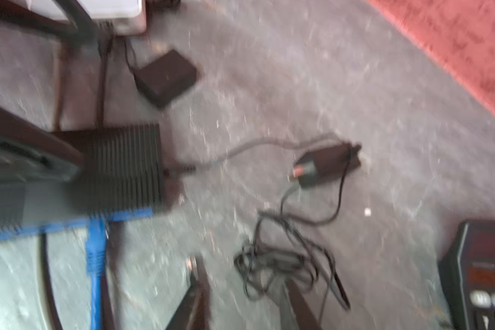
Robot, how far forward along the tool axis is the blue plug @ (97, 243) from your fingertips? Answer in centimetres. 6.8
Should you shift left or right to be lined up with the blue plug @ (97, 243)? left
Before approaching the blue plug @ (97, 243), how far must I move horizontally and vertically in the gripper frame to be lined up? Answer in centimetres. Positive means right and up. -9.4, -4.5
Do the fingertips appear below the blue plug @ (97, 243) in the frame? yes
